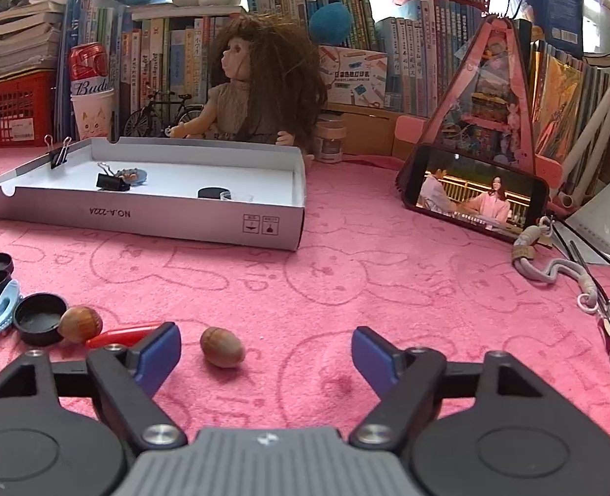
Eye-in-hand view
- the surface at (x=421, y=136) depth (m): 0.41
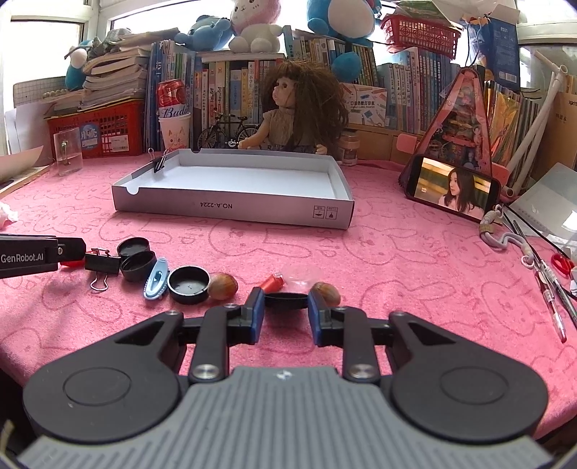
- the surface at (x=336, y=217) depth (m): 0.29
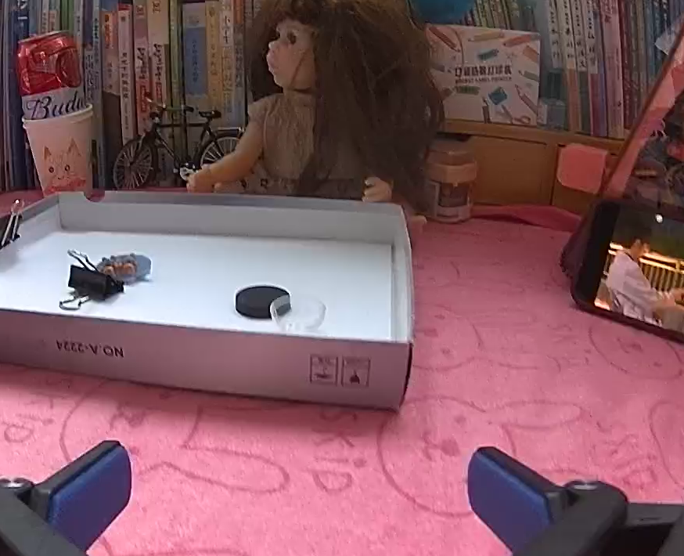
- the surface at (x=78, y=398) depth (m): 0.25
